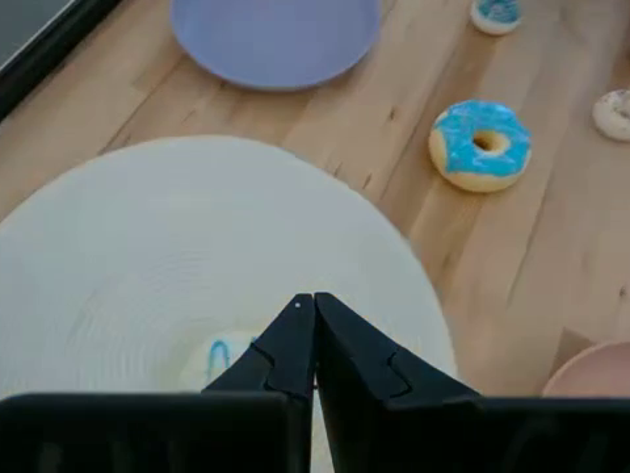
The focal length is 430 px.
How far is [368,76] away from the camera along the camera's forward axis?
410mm

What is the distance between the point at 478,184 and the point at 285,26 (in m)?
0.237

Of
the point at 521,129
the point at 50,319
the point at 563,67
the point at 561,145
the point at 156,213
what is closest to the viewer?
the point at 50,319

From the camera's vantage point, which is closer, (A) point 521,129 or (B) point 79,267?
(B) point 79,267

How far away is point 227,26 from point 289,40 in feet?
0.201

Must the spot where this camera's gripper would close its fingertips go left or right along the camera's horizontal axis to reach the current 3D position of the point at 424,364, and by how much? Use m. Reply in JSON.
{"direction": "right", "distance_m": 0.017}

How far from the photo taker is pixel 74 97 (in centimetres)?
36.4

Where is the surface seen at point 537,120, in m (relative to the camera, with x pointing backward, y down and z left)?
(-0.411, -0.107, -0.204)

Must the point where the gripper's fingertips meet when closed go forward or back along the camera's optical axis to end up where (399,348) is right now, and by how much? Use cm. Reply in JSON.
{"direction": "back", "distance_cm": 3.4}

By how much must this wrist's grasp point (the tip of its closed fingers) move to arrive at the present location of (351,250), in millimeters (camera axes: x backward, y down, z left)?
(-226, -10, -27)

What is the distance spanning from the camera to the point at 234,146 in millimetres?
360

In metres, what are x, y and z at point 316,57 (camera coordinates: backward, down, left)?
(-0.404, -0.169, -0.001)

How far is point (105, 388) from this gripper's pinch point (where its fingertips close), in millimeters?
233

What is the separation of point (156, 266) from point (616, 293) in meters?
0.356

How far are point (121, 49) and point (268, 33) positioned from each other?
14.2cm

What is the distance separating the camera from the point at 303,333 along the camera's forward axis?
0.081m

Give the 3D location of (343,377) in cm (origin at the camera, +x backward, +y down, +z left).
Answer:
(-7.5, 2.5, -0.5)

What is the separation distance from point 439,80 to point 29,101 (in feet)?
1.240

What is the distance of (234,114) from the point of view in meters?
0.376

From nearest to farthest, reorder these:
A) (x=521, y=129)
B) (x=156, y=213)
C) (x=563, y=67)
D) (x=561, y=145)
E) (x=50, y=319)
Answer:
(x=50, y=319)
(x=156, y=213)
(x=521, y=129)
(x=561, y=145)
(x=563, y=67)

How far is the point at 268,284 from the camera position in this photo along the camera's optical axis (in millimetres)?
317

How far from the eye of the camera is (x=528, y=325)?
331 millimetres

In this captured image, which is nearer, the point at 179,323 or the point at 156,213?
the point at 179,323

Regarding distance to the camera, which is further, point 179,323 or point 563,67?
point 563,67

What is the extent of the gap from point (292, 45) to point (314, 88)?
5.2 cm

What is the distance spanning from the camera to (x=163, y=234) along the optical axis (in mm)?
322

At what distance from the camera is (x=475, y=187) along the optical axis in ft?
1.173
